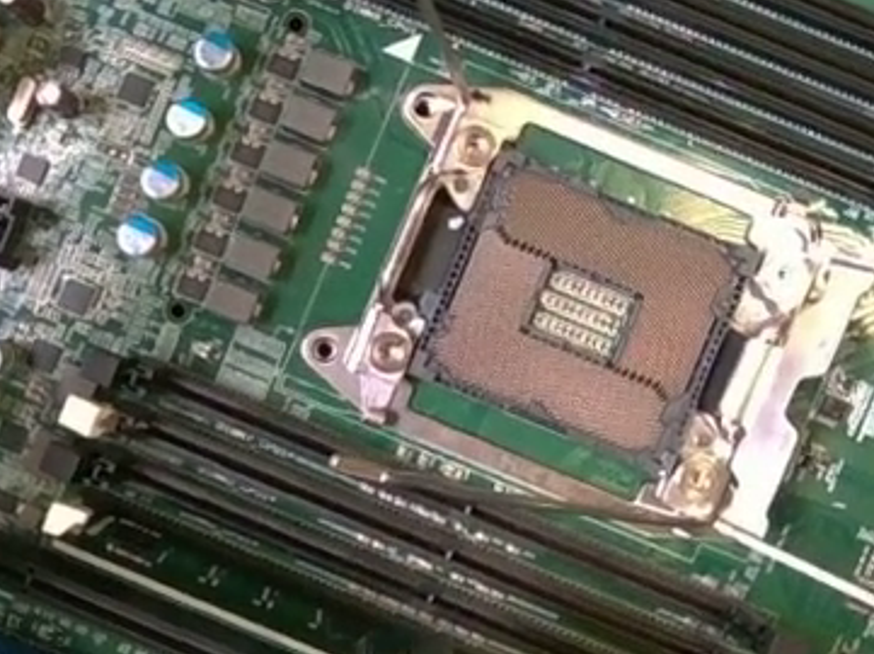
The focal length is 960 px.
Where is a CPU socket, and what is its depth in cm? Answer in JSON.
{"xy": [652, 337], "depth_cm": 20.1}
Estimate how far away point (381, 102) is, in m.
0.204
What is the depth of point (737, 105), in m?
0.201
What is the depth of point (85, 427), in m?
0.186
